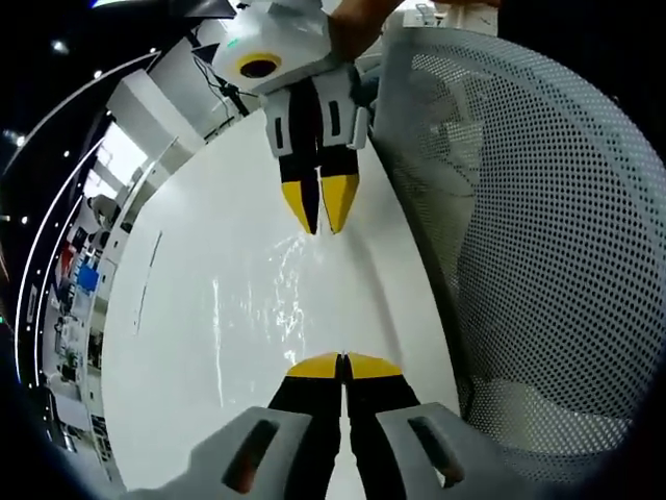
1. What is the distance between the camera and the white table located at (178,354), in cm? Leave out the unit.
24.1
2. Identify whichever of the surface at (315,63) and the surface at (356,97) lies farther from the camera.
surface at (356,97)
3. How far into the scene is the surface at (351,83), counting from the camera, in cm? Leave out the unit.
11.9
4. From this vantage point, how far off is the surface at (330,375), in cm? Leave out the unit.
8.2
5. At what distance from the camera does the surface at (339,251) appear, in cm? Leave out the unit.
22.1
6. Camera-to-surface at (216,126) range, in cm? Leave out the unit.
370.4
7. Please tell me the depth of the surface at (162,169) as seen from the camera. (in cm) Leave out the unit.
221.1
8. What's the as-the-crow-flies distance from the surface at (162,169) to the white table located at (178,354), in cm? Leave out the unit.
326.2
